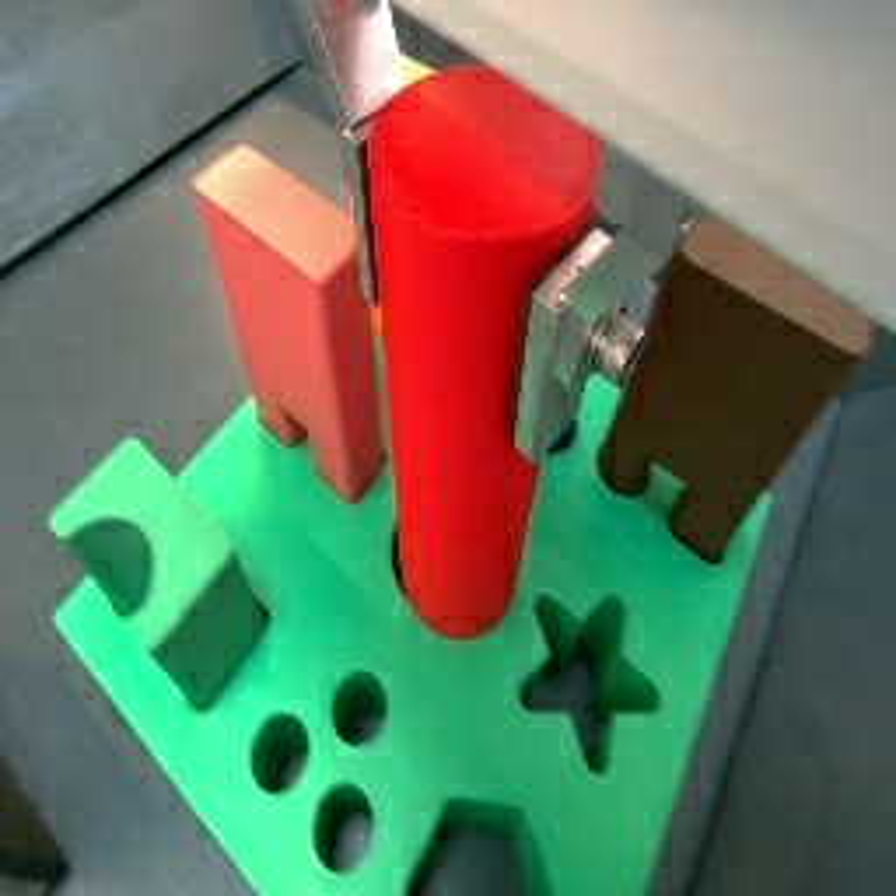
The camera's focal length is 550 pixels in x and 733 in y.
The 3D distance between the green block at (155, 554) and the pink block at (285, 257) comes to 8.7 cm.
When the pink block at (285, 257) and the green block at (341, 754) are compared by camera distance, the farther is the green block.
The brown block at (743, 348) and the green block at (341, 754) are 17.9 cm apart.
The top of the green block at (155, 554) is 10.0 cm above the table.
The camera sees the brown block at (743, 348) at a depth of 18.1 cm.
